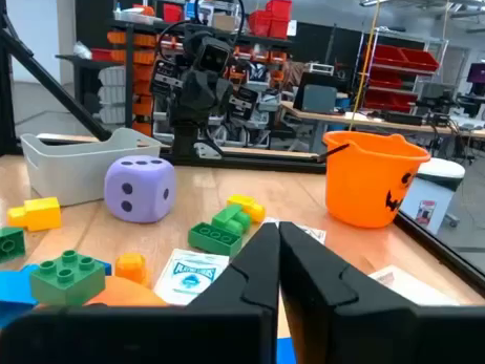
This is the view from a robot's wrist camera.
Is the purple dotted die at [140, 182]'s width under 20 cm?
yes
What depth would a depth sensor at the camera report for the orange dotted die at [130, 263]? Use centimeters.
I'd estimate 31 cm.
